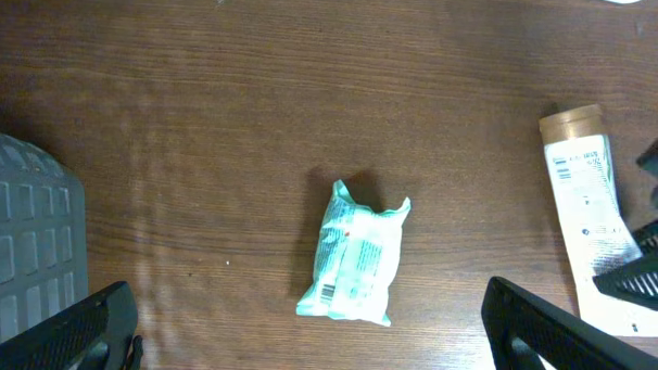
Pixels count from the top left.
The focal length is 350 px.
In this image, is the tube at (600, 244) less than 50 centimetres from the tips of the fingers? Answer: yes
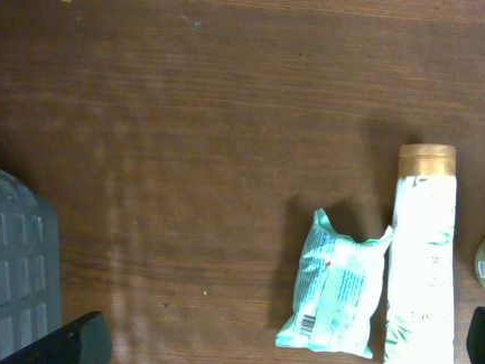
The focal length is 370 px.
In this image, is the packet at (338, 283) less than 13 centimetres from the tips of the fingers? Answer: no
